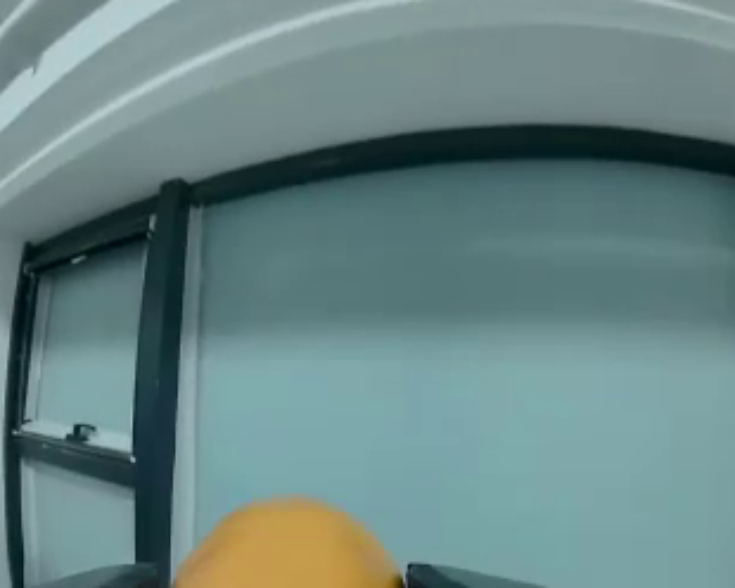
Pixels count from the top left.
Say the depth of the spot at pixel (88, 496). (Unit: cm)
Somewhere near 91.2 cm.
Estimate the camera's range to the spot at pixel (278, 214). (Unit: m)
About 1.070 m.
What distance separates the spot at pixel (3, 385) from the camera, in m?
I'd estimate 1.044 m.
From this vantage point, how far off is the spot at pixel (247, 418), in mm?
The camera is 902 mm from the spot at pixel (247, 418).
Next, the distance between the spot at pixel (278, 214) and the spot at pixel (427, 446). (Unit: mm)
I'd say 771 mm.
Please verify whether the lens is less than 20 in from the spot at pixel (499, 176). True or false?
False
